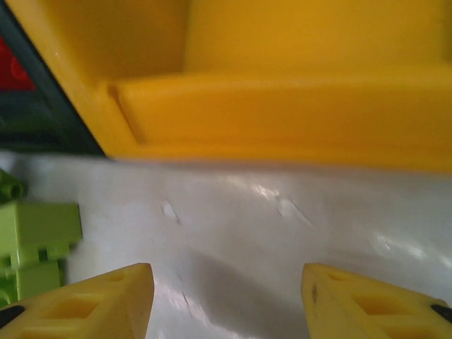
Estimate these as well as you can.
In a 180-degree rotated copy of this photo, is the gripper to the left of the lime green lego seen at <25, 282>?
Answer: yes
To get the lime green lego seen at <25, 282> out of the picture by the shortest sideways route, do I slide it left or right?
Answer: left
